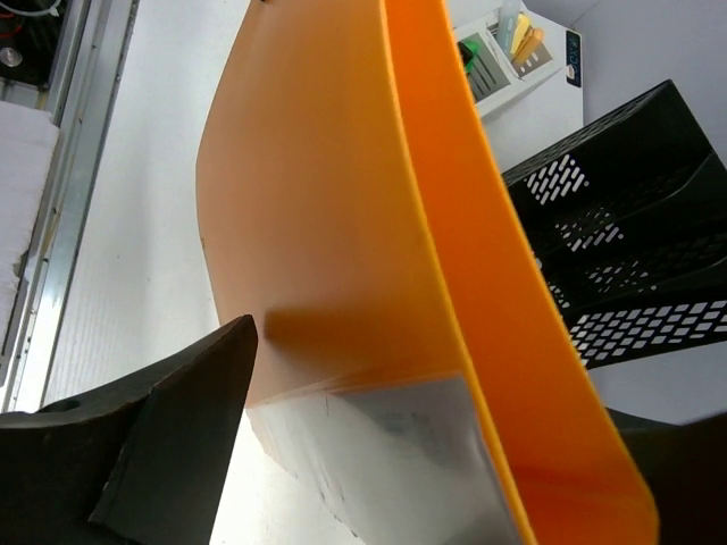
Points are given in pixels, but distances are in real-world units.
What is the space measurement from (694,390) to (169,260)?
2.137 feet

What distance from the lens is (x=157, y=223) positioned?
0.485 metres

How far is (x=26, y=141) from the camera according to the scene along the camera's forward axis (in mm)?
448

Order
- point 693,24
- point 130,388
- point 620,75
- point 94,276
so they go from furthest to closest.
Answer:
1. point 620,75
2. point 693,24
3. point 94,276
4. point 130,388

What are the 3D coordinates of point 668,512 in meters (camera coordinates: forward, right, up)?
(0.043, 0.030, -0.023)

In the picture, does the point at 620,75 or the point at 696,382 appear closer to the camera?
the point at 696,382

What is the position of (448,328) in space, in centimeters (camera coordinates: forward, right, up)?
(7.2, 1.4, -0.8)

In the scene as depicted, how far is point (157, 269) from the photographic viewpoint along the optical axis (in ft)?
1.566

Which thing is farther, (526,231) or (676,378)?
(526,231)

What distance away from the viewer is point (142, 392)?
3.28 inches

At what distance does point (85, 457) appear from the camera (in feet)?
0.195

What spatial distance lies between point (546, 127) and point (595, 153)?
246 millimetres

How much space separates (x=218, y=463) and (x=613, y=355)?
0.549 meters

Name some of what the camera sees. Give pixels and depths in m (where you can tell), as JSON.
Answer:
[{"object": "black mesh rack", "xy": [636, 261]}, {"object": "orange folder", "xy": [342, 227], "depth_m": 0.097}]

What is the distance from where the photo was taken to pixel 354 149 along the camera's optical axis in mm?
89

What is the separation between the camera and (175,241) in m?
0.489

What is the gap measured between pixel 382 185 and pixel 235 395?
79 mm

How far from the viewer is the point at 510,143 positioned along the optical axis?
702mm
